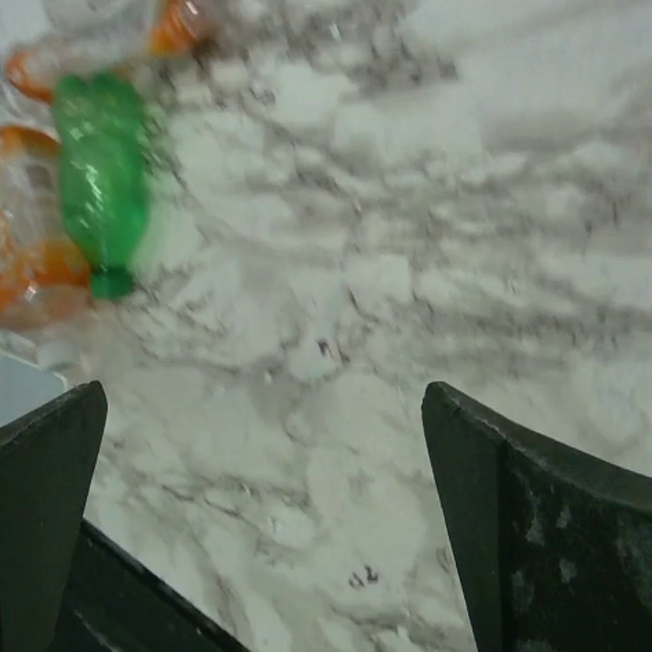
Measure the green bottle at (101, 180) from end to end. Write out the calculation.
Physical size ≈ 15.8 cm
Edges: (97, 75), (107, 297)
Size in the image = √((107 − 97)² + (297 − 75)²) = 222 px
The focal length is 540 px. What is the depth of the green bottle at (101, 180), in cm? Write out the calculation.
Depth = focal length × physical size ÷ size in the image = 540 × 15.8 ÷ 222 = 38.4 cm
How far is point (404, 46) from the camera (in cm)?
31.2
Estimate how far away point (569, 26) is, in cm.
26.6
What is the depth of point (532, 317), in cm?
27.1
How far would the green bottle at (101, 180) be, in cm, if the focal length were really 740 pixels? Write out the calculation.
Depth = focal length × physical size ÷ size in the image = 740 × 15.8 ÷ 222 = 52.7 cm
